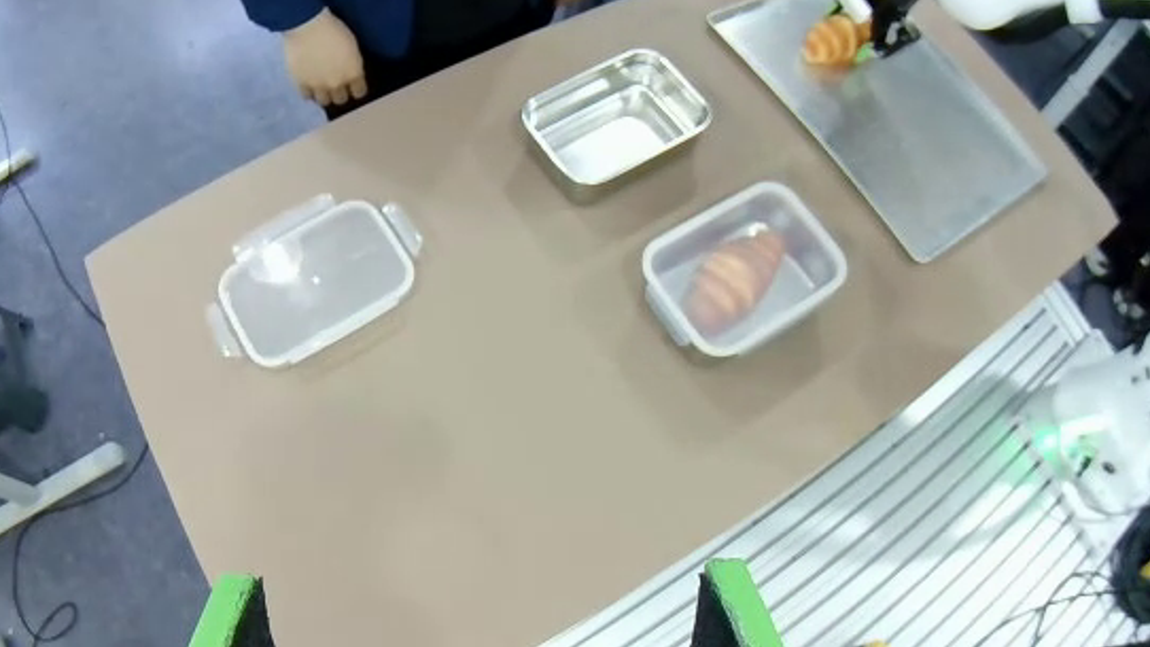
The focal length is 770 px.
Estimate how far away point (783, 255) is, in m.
0.76
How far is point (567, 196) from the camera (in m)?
0.80
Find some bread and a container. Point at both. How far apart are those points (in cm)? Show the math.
Bread: at (735, 276), depth ≈ 72.1 cm
Container: at (811, 272), depth ≈ 73.9 cm
Offset across the image ≈ 9.2 cm
Depth offset = 73.9 − 72.1 = 1.8 cm
Distance = √(offset across the image² + depth offset²) = √(9.2² + 1.8²) = 9.4 cm
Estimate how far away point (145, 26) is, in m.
2.06
